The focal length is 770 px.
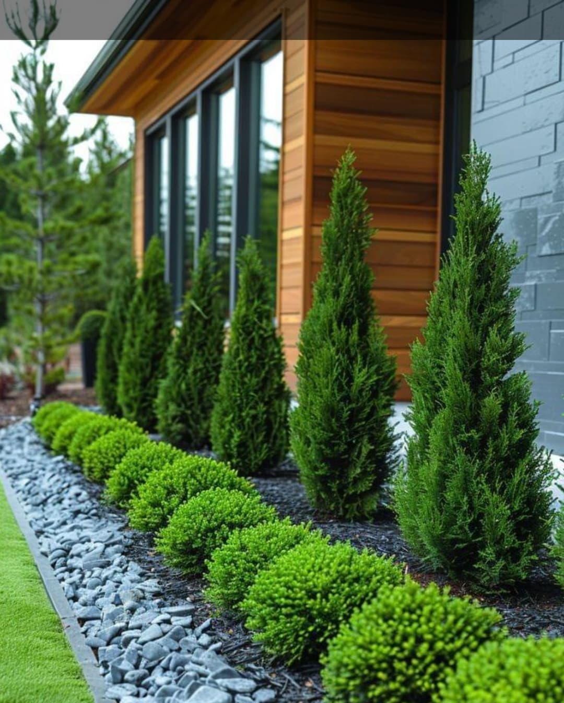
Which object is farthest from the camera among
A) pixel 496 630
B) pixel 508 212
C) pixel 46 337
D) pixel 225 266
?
pixel 46 337

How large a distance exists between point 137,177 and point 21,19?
2.88m

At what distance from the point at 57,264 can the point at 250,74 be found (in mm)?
5316

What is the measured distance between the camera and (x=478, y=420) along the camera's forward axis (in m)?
3.25

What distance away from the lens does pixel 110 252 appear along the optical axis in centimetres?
2084

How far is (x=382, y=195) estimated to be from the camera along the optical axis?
6344 millimetres

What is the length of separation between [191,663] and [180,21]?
6792mm

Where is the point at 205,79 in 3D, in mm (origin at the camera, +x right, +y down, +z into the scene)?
(-882, -3132, 8867)

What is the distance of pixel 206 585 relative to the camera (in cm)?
355

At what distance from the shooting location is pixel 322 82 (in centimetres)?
611

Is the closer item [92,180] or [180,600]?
[180,600]

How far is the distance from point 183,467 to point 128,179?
17.2 meters

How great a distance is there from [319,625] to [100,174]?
33.2 feet

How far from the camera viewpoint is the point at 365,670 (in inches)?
87.4

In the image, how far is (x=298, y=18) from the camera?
6.20m

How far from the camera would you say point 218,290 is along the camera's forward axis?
699cm

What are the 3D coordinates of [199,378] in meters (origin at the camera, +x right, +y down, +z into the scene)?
(-0.72, 0.24, 6.77)

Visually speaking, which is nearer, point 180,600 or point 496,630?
point 496,630

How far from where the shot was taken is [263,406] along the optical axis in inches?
226

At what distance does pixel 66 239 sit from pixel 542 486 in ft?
32.0

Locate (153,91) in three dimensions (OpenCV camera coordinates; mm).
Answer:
(-1800, -3655, 10805)

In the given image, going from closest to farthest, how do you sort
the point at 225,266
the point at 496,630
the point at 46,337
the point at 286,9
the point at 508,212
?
the point at 496,630, the point at 508,212, the point at 286,9, the point at 225,266, the point at 46,337

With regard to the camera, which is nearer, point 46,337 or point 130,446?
point 130,446
